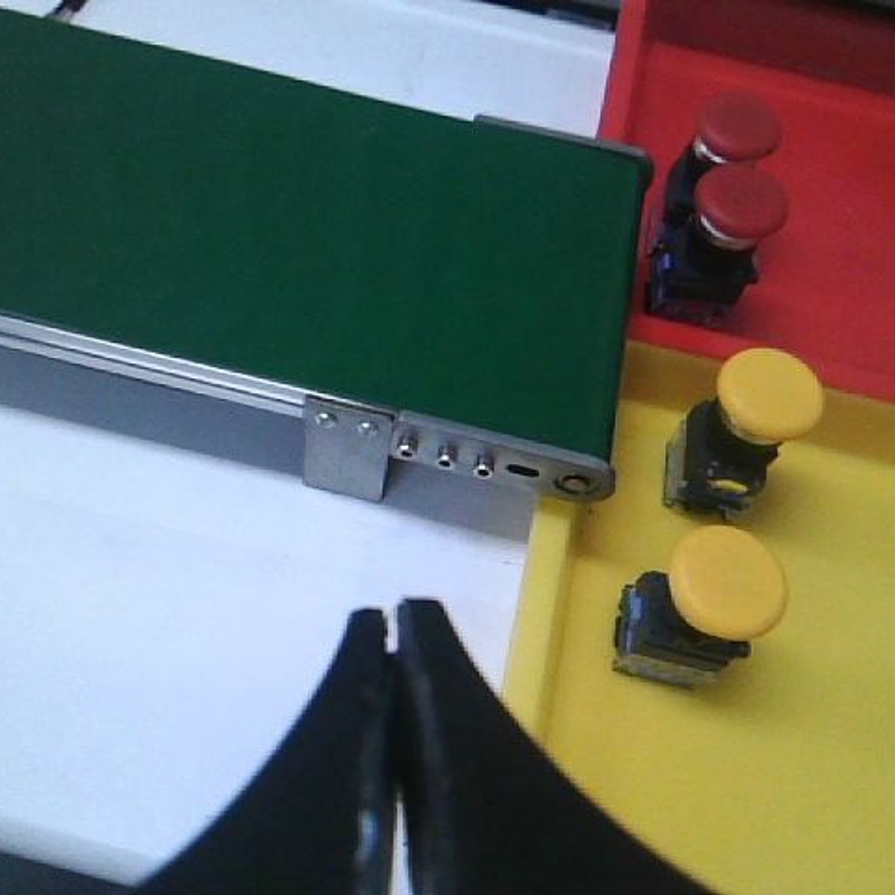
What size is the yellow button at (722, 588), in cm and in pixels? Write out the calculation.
Physical size ≈ 3.6 cm
Endpoints: (689, 622), (764, 547)
Size in the image = sqrt((764 - 689)^2 + (622 - 547)^2) = 106 px
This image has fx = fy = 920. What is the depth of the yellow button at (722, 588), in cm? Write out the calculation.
Depth = focal length * physical size / size in the image = 920 * 3.6 / 106 = 31.2 cm
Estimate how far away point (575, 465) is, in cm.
31.7
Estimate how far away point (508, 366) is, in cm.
33.4
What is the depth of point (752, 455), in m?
0.34
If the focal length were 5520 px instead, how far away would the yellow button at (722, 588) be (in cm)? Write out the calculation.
Depth = focal length * physical size / size in the image = 5520 * 3.6 / 106 = 187.5 cm
